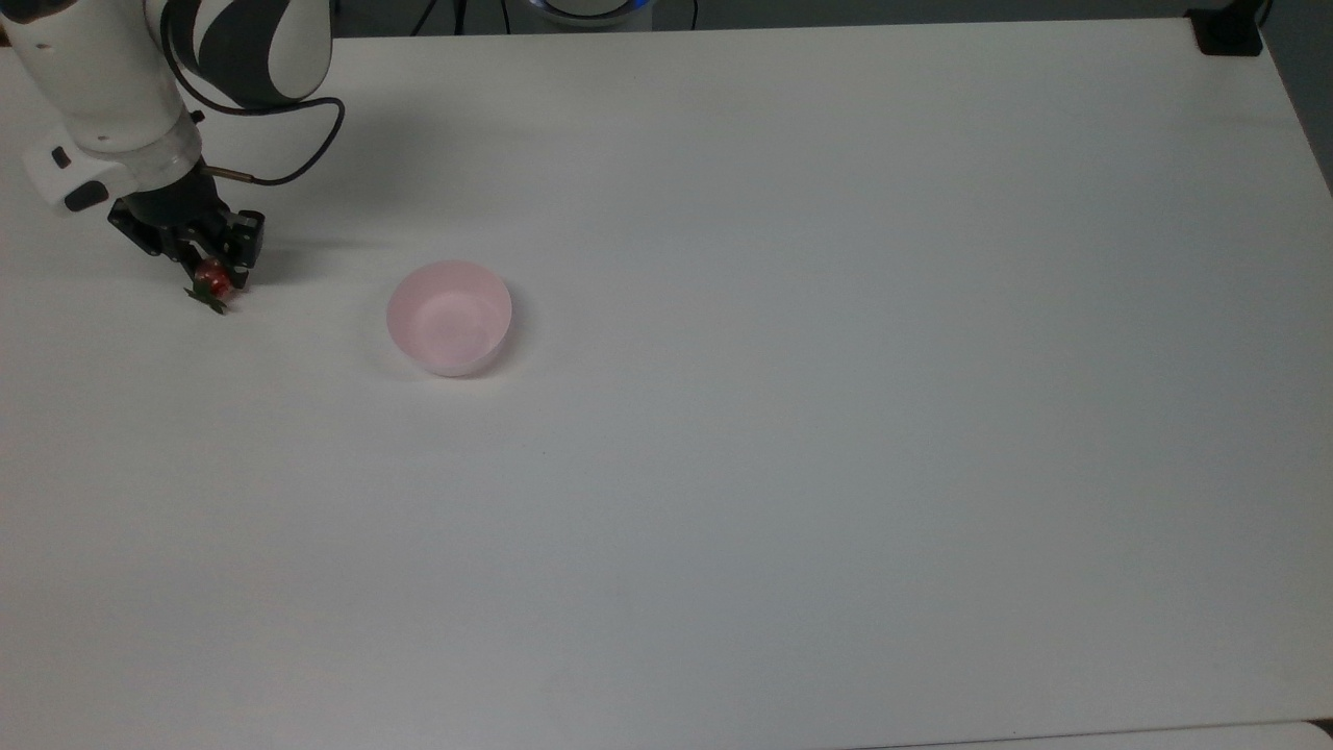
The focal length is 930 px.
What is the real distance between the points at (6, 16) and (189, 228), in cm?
24.2
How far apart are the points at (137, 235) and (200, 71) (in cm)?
24.0
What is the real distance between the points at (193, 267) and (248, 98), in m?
0.286
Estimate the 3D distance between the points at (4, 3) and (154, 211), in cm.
20.2
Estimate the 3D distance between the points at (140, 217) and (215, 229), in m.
0.063
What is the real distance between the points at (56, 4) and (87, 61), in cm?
4.0
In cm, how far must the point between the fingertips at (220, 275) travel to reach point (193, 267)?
2.6
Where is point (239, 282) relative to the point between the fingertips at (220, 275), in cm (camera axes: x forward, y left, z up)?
-1.1, -2.4, -0.8
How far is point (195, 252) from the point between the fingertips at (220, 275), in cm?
3.2
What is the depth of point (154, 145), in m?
0.724
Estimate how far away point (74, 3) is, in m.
0.617
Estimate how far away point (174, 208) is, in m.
0.789
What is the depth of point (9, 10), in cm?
61.7
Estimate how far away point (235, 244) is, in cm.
89.5
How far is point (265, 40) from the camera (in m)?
0.668
